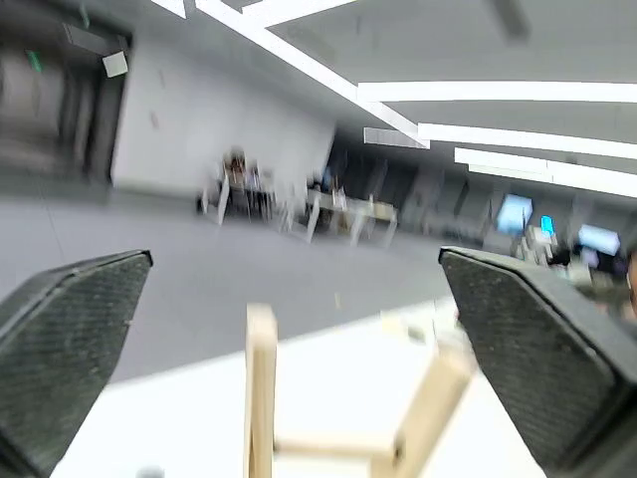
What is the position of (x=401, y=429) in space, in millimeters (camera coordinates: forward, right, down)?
(278, 81, 166)

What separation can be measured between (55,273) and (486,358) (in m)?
0.10

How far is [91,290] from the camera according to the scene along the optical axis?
7.1 centimetres

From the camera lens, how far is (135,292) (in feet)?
0.30

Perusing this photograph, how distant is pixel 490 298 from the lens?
2.87 inches

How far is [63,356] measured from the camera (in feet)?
0.20

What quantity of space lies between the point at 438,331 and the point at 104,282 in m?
1.03

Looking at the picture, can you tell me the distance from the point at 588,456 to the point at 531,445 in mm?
13

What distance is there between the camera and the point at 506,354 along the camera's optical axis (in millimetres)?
68

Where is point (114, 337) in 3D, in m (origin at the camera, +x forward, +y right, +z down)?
(0.081, -0.053, 0.024)

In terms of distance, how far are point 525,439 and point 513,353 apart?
0.02 metres

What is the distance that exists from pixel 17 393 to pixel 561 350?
94mm

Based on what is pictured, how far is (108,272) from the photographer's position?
0.08 m

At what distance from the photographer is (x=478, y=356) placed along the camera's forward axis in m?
0.08

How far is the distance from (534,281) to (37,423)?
3.94 inches

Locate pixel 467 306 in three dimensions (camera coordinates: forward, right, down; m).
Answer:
(0.082, 0.042, 0.016)

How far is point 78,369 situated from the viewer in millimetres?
66

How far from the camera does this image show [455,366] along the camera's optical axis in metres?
0.25
